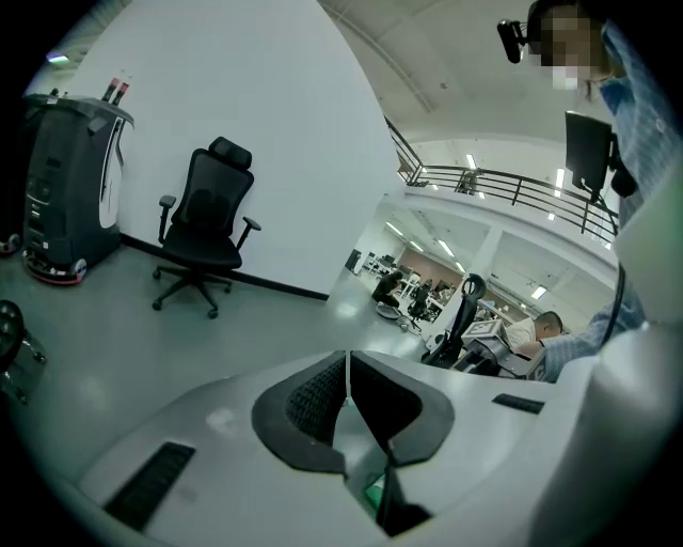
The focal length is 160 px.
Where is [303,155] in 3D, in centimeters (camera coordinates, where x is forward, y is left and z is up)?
(124.1, 37.3, 106.4)

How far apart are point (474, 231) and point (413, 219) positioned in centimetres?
206.5

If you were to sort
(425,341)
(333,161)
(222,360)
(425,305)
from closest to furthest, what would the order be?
(222,360)
(333,161)
(425,341)
(425,305)

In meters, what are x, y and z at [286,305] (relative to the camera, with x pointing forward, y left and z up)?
(1.628, 0.618, -0.337)

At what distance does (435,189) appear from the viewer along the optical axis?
121.04 inches

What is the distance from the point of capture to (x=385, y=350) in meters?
1.78

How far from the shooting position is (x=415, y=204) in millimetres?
3542

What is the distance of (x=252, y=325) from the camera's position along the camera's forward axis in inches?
43.78

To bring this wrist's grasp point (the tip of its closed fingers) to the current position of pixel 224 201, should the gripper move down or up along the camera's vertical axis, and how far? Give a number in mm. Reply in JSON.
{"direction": "up", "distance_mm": 621}

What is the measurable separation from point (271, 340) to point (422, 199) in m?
4.03

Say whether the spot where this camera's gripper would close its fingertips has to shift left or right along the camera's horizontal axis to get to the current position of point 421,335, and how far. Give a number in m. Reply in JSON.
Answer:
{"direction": "right", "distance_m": 1.440}

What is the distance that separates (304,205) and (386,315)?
2.19 m

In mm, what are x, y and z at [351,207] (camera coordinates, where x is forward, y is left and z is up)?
(1753, -75, 744)

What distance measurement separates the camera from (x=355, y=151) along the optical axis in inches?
56.16

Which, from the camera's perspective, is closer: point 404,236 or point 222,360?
point 222,360

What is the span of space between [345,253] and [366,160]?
111.8 centimetres

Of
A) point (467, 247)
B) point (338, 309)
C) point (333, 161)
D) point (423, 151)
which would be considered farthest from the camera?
point (423, 151)

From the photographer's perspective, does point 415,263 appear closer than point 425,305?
No

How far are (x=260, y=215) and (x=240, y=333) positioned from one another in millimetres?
1024

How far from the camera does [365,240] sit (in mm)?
5088

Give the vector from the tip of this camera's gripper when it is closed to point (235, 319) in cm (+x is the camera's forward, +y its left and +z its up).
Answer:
(94.6, 83.7, -30.1)

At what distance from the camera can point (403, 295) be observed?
18.566 ft

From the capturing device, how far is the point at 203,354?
676 mm

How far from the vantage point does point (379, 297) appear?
3.32 m

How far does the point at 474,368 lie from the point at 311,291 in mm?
1957

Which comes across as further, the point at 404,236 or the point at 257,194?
the point at 404,236

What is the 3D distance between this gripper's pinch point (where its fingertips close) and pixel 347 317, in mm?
2071
